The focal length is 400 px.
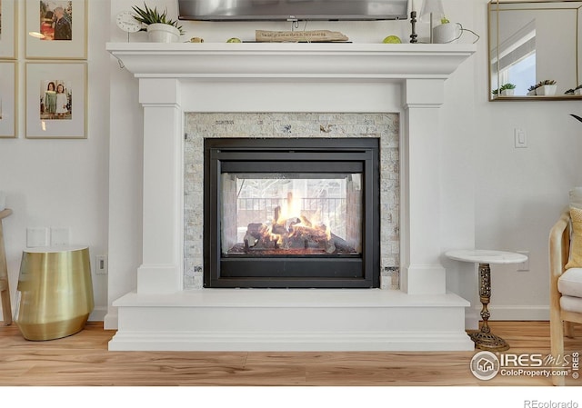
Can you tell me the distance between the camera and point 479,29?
7.59 feet

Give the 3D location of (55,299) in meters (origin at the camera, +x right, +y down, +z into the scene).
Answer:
(-1.19, 0.48, 2.02)

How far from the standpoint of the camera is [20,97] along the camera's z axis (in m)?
2.35

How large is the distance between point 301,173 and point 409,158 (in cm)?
59

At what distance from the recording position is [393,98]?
2188mm

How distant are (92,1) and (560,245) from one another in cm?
272

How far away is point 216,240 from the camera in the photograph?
2.21 m

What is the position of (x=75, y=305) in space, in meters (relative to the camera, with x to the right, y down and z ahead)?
(-1.13, 0.53, 2.09)

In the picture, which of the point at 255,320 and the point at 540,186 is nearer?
the point at 255,320

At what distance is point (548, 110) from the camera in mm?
2367

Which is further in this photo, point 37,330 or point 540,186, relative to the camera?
point 540,186

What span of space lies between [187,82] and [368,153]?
106 centimetres

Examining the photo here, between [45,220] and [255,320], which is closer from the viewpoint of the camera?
[255,320]

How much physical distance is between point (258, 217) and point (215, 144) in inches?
18.7

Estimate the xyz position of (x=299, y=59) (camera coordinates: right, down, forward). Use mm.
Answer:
(44, -728, 2016)

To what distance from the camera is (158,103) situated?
210 centimetres

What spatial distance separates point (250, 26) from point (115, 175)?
1124 mm

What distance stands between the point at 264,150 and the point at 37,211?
139cm

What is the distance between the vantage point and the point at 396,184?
222 cm

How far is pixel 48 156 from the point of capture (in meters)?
2.35

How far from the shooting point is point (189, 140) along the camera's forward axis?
2.22 meters
